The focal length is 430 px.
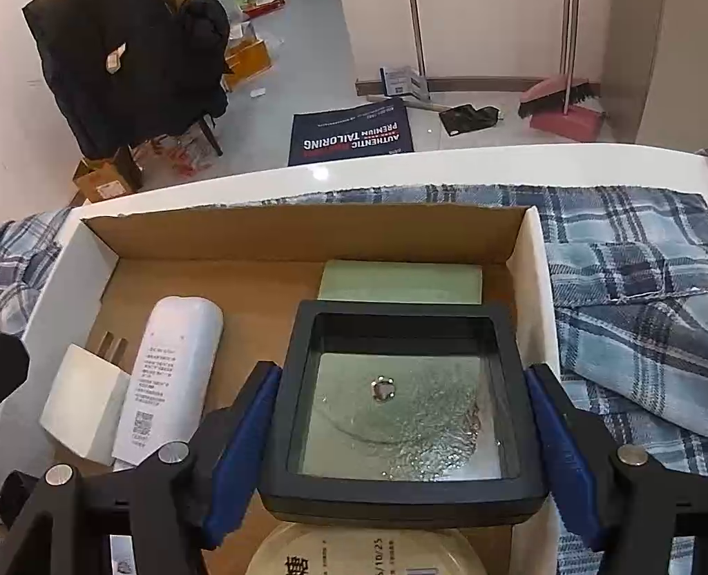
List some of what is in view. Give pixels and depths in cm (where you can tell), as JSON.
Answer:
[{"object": "clear window", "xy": [400, 330]}, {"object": "pouch", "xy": [400, 281], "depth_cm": 17.8}, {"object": "box", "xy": [304, 230], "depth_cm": 18.2}]

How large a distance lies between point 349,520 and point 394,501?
14 mm

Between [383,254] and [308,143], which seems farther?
[308,143]

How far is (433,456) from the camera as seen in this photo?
0.10 metres

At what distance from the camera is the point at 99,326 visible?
0.21 metres

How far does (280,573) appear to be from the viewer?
3.80 inches

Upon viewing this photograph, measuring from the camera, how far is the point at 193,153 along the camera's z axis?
1532 mm

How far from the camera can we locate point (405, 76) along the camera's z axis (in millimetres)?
1434

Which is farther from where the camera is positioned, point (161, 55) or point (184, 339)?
point (161, 55)

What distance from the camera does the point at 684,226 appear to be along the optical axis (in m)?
0.17

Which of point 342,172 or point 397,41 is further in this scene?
point 397,41

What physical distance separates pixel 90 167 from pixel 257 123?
750 millimetres

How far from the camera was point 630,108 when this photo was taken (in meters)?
0.97

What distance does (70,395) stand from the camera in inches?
6.71

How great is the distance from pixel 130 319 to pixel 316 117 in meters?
1.48

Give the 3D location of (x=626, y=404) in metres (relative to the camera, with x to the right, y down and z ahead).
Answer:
(0.108, 0.049, 0.141)

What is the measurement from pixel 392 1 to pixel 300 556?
1505 mm

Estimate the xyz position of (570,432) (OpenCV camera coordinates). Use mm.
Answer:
(45, 32, 79)
